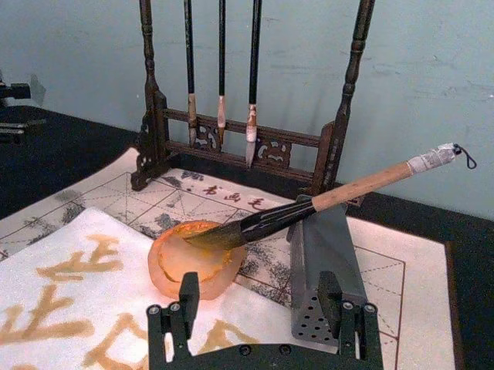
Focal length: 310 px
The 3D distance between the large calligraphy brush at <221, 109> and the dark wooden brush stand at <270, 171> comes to 9.5 cm.
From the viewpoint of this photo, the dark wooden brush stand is 37.9 cm away.
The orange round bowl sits 29.7 cm from the camera.
